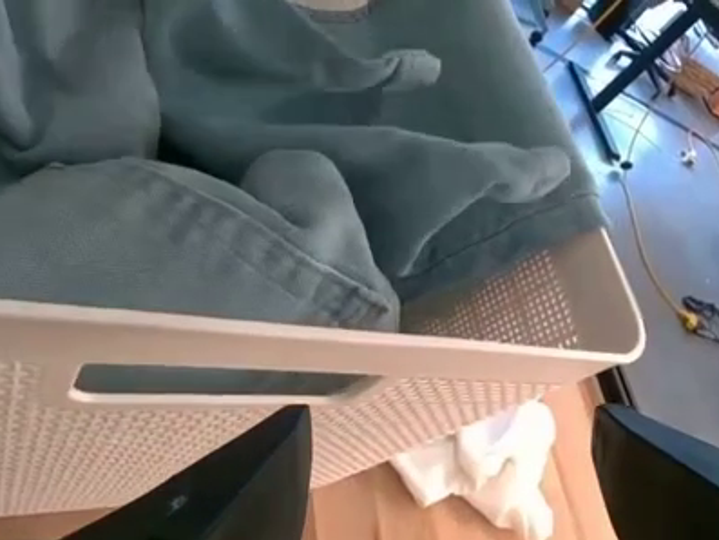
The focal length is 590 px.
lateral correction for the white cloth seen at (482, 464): right
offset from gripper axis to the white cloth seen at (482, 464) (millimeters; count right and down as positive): [40, 173]
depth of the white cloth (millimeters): 401
